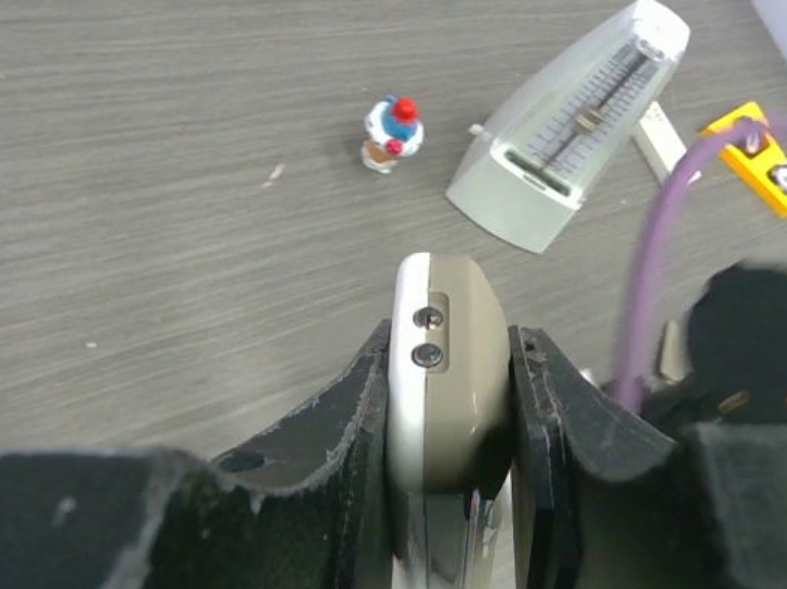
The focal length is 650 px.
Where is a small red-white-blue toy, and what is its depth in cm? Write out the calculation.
Location: (395, 129)
Edge pixels: (365, 131), (423, 139)
Span in the image = √((423 - 365)² + (139 - 131)²) = 59 px
True span ≈ 4.1 cm
Depth = focal length · true span / span in the image = 650 · 4.1 / 59 = 45.2 cm
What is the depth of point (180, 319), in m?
0.394
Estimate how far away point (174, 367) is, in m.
0.382
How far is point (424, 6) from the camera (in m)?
0.582
